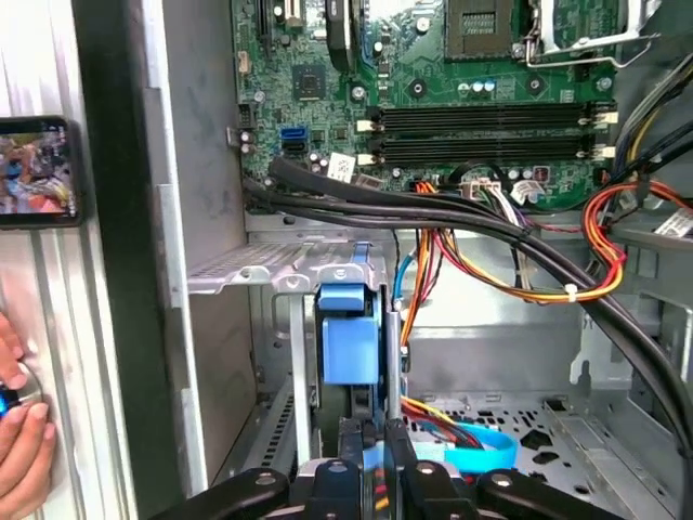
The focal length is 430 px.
closer: pixel 212,21 or pixel 239,499	pixel 239,499
pixel 546,252 z distance from camera	0.228 m
Distance (pixel 10,210, pixel 624,304)	0.433 m
nearer of pixel 10,210 and pixel 583,336	pixel 583,336
proximity winner pixel 624,304 vs pixel 192,492	pixel 192,492
d(pixel 583,336, pixel 239,499)	0.237 m
